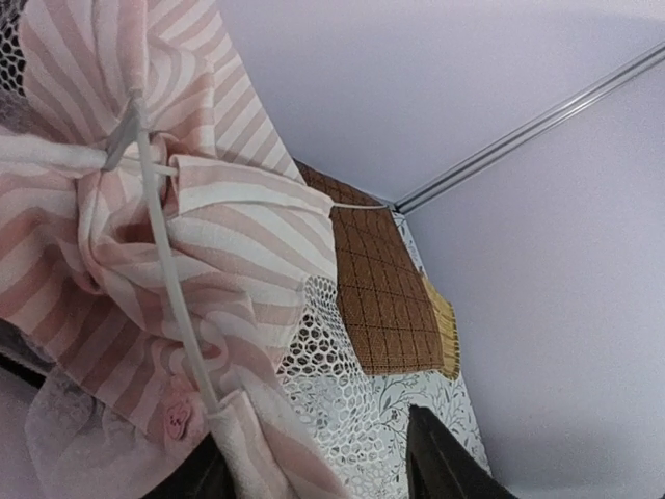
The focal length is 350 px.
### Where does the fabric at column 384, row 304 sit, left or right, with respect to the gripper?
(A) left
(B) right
B

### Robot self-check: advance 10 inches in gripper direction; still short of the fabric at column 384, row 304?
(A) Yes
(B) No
A

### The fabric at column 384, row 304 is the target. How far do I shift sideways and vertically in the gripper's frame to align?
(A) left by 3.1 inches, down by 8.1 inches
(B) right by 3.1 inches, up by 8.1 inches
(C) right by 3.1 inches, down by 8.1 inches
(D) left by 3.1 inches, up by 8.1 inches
C

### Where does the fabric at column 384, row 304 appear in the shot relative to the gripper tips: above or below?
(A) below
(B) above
B

